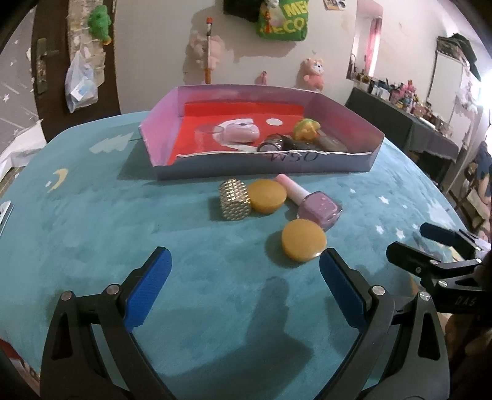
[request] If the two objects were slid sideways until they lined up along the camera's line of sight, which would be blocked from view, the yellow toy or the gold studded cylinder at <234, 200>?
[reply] the yellow toy
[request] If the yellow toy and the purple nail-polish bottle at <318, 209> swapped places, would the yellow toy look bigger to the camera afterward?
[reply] yes
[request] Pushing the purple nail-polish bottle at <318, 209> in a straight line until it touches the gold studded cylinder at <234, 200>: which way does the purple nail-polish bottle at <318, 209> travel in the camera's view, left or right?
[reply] left
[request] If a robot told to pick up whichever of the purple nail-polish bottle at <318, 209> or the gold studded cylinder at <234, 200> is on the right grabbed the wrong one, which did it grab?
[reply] the gold studded cylinder
